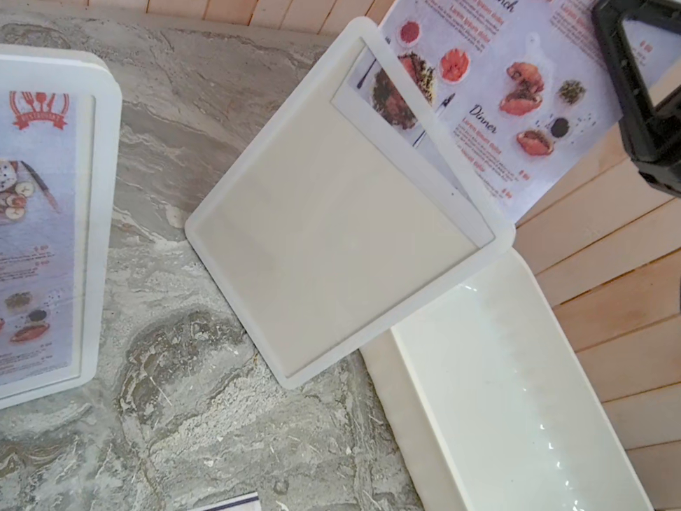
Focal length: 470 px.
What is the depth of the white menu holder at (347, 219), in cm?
31.5
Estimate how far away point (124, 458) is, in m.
0.328
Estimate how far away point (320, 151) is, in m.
0.318
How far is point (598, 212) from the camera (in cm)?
59.9
